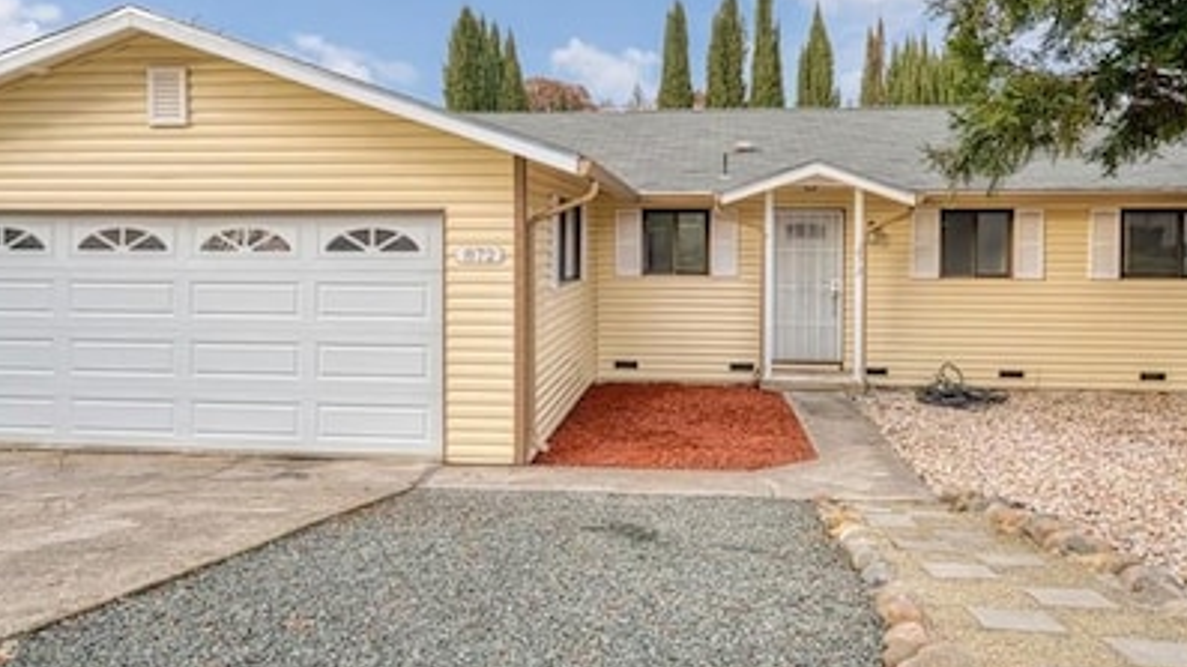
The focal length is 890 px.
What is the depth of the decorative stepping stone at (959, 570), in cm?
478.1
